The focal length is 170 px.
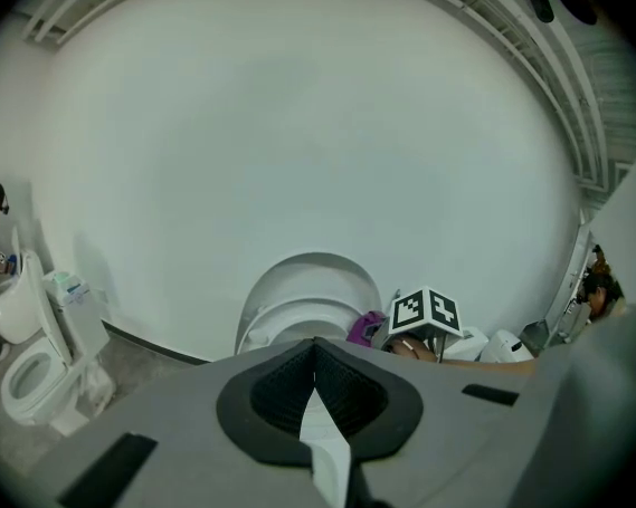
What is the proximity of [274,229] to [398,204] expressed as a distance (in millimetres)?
520

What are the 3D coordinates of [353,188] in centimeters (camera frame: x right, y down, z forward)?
(14.0, -25.6, 63.0)

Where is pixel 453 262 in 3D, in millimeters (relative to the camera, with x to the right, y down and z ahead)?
(723, 47, 780)

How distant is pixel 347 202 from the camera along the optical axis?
645 mm

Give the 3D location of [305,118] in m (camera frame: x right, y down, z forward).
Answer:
(-0.040, -0.502, 0.531)

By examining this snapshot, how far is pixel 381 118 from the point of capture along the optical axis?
0.552 metres

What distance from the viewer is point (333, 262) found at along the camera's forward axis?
0.398 m

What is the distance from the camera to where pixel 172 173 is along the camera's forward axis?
1.723ft

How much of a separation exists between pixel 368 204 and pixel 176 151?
0.820 meters

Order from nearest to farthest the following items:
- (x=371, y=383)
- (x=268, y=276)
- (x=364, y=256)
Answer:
(x=371, y=383), (x=268, y=276), (x=364, y=256)

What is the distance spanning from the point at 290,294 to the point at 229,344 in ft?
2.356

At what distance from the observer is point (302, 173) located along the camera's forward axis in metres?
0.595

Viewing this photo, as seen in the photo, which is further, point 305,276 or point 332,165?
point 332,165

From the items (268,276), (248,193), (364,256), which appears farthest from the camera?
(364,256)

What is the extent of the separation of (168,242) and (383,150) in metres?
1.011

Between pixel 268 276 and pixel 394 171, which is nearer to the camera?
pixel 268 276

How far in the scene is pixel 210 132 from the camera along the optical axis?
0.499m

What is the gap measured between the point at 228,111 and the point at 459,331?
2.939 ft

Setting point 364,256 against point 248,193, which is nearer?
point 248,193

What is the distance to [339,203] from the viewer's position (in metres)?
0.643

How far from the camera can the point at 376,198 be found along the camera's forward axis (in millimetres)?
650

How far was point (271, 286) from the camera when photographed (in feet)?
1.252

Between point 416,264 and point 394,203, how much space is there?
12.37 inches
